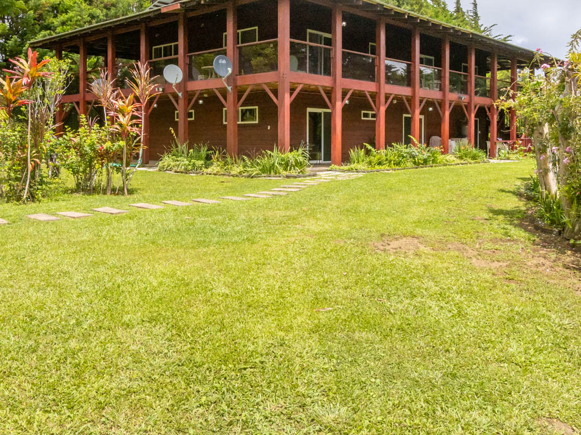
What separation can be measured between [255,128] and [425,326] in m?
14.2

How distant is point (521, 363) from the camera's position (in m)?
2.88

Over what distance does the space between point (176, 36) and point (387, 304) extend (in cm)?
1783

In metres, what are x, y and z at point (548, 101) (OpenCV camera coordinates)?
(3.12, -1.44, 5.87)

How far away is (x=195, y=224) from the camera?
631 centimetres

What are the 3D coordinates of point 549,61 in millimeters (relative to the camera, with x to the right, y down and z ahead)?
(3578, -2191, 6628)

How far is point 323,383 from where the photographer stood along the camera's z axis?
2.61m

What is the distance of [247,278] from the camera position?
13.9 feet

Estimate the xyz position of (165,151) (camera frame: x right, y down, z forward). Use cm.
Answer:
(-494, -268, 1892)

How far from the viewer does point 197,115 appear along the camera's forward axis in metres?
18.0

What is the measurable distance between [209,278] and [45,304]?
127 cm

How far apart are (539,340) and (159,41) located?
19.7 meters

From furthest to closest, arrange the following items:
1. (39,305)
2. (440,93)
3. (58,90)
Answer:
(440,93) > (58,90) > (39,305)

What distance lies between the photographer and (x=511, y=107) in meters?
6.84

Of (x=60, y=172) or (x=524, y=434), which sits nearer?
(x=524, y=434)

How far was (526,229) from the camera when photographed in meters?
6.29

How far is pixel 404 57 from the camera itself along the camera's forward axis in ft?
63.6

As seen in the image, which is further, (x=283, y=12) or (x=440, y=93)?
(x=440, y=93)

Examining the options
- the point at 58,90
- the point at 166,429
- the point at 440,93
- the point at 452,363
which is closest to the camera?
the point at 166,429

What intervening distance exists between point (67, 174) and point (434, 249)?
29.8ft

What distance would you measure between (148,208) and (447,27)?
536 inches

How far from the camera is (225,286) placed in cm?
403

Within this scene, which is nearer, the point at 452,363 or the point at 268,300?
the point at 452,363
